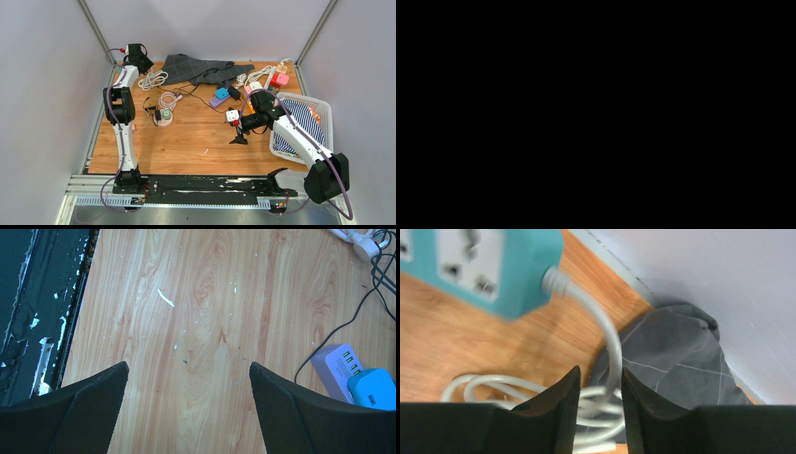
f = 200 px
[request] In this picture, how far from the camera is the grey checked cloth at x=675, y=355? Answer in a sentence.
[reply] In camera coordinates, the grey checked cloth at x=675, y=355 has a depth of 23.5 centimeters.
[request] Along the viewing direction, how far away is the grey wall at x=703, y=266? Answer in a sentence.
[reply] The z-distance from the camera to the grey wall at x=703, y=266 is 20.1 centimeters.
[request] Less than 40 centimeters between the lens and the spot at pixel x=475, y=363?
[reply] Yes.
[request] Let me know the depth of the spot at pixel x=595, y=321. Answer in a sentence.
[reply] The scene depth at the spot at pixel x=595, y=321 is 23.6 centimeters.
[request] Could you estimate how far the spot at pixel x=624, y=267 is from the camera? Answer in a sentence.
[reply] From where the picture was taken, the spot at pixel x=624, y=267 is about 25.2 centimeters away.
[request] I want to know how far the spot at pixel x=639, y=381 is from the camera. Answer in a sentence.
[reply] The range from the camera to the spot at pixel x=639, y=381 is 11.1 centimeters.
[request] What's the distance from my viewpoint to the spot at pixel x=459, y=382? Answer in a sentence.
[reply] The distance between the lens and the spot at pixel x=459, y=382 is 17.3 centimeters.
